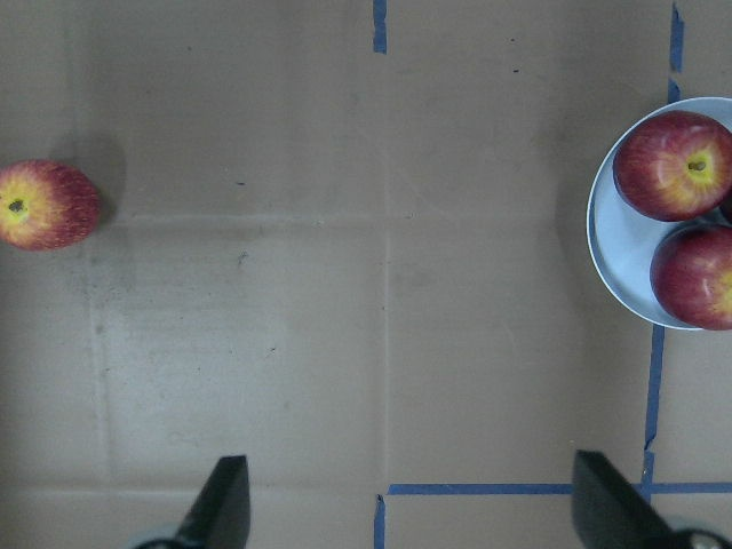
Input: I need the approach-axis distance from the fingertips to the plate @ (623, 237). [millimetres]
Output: The gripper's remaining advance to be level with the plate @ (623, 237) is 274 millimetres.
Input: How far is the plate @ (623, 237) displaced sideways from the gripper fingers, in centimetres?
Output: For the fingers to line up with the plate @ (623, 237), the hand should shift 19.4 centimetres to the right.
